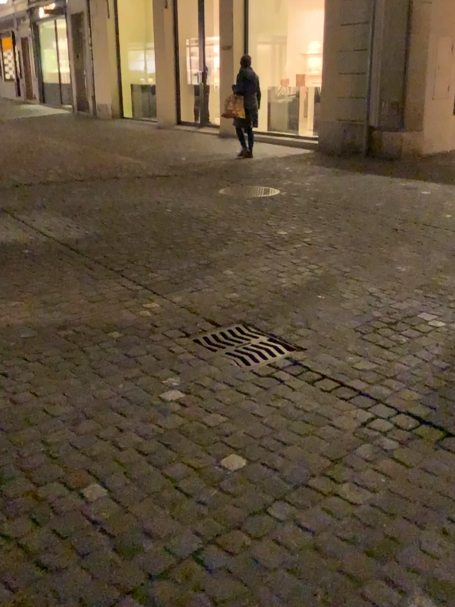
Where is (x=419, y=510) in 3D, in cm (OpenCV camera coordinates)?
(60, 64, 207)

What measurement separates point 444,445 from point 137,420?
117 cm

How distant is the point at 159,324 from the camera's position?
12.0 ft

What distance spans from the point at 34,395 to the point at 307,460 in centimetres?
121

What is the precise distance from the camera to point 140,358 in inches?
126

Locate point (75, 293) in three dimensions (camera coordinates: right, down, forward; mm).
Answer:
(-945, -64, 4095)

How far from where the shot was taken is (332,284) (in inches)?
166

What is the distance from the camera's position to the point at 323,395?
9.30 ft

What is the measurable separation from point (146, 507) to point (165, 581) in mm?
334

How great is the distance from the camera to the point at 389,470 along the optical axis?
2.29 m

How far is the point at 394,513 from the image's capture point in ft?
6.75

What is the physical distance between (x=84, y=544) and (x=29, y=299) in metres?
2.32

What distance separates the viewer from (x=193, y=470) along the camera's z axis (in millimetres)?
2290

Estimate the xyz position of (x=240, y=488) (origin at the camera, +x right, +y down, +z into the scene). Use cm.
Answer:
(4, 61, 219)

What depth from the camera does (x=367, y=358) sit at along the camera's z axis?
318 cm

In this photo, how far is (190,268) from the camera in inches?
180
